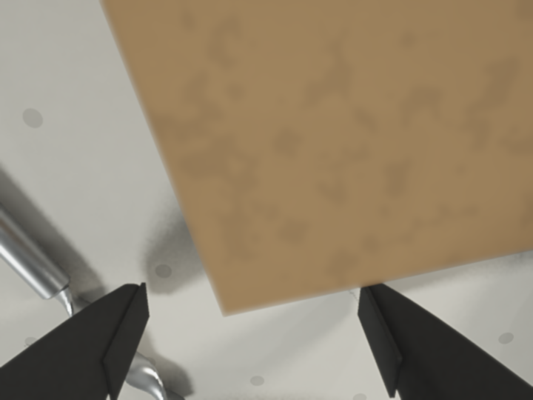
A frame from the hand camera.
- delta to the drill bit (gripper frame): left: 5.4 centimetres, up: 0.6 centimetres, back: 0.2 centimetres
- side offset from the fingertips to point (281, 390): right: 0.9 centimetres
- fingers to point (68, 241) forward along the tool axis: 0.5 centimetres
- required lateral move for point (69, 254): left
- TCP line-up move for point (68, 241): left: 5.2 centimetres, up: 1.6 centimetres
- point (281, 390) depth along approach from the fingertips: 0.7 centimetres
